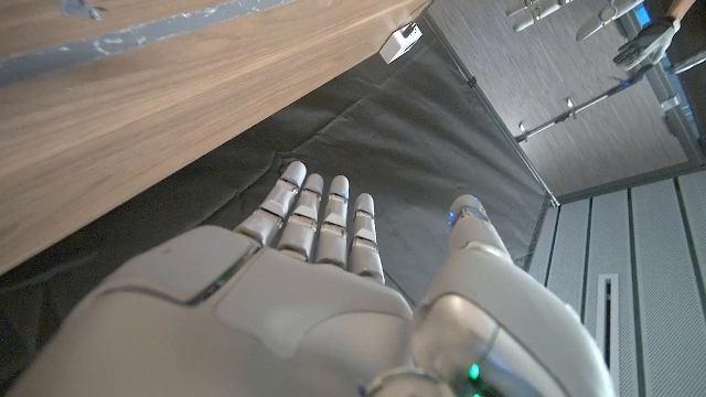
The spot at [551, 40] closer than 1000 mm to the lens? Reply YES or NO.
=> NO
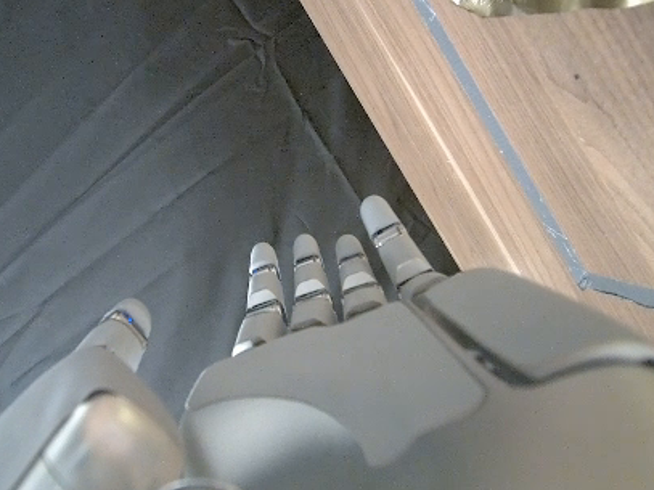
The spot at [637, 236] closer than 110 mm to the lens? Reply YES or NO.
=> NO
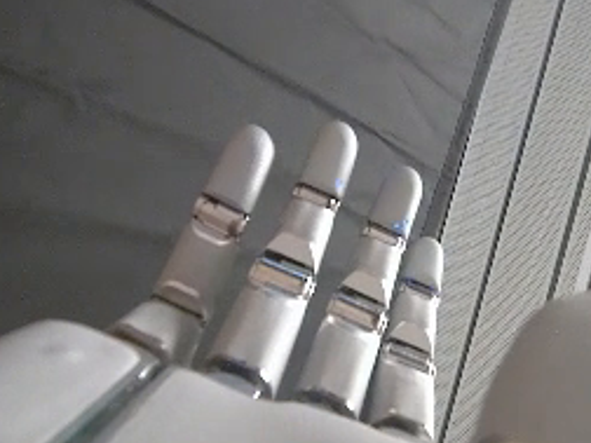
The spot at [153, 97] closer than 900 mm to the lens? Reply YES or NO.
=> YES
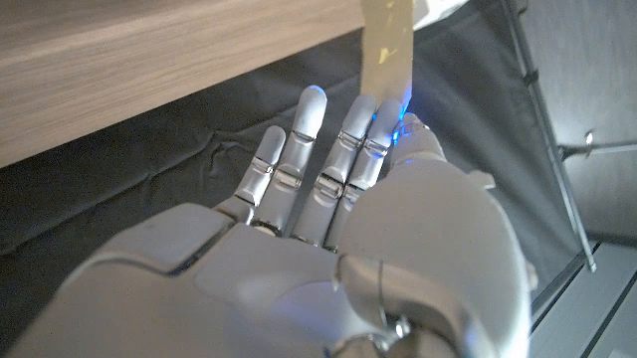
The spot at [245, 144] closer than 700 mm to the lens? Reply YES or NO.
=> YES
